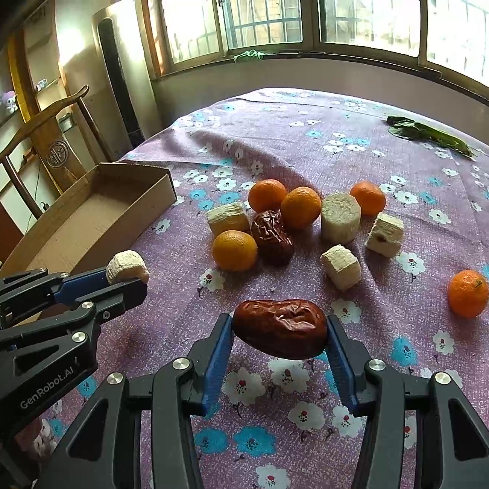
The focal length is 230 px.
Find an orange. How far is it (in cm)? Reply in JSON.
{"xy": [234, 248], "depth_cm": 15.9}
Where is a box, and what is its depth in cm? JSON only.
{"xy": [99, 218], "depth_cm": 23.6}
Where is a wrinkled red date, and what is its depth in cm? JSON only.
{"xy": [289, 330], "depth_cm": 10.0}
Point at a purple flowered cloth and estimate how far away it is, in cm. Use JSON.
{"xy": [278, 428], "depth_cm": 10.6}
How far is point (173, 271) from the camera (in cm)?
18.1
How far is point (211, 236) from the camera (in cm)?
20.4
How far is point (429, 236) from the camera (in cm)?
18.4
